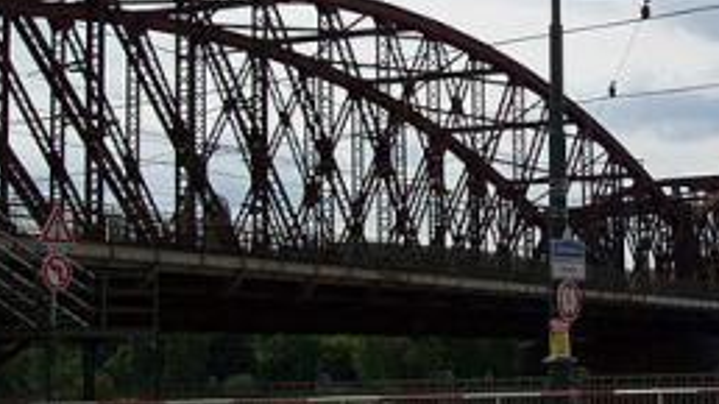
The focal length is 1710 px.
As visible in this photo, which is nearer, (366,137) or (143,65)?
(143,65)

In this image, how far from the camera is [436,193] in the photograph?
75402mm

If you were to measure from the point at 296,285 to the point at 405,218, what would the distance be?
15.6m

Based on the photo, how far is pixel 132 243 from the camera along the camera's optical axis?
48.6 meters

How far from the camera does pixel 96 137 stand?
54.5 m

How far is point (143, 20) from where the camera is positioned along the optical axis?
5939 cm

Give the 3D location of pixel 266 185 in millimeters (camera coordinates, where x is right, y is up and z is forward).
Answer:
(-3370, 625, 63310)

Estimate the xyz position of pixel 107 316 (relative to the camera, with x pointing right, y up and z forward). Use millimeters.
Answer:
(-5376, -2434, 37911)

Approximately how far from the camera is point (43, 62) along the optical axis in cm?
5384

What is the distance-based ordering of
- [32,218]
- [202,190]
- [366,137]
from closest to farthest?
[32,218], [202,190], [366,137]

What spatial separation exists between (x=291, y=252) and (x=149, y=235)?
6.26 m

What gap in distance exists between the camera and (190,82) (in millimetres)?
60112

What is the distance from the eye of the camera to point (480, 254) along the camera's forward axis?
6951cm

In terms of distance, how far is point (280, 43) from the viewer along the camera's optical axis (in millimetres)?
65732

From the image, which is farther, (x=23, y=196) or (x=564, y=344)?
(x=23, y=196)

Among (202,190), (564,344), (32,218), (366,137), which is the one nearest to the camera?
(564,344)

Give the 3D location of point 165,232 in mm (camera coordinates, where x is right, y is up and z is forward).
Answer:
(-5963, -927, 54372)

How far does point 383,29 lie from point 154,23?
41.4ft

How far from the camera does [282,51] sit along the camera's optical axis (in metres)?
65.8

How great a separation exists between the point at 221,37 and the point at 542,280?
17091 mm

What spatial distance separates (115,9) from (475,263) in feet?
61.5

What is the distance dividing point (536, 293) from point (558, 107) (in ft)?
133

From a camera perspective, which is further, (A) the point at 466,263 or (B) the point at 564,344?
(A) the point at 466,263
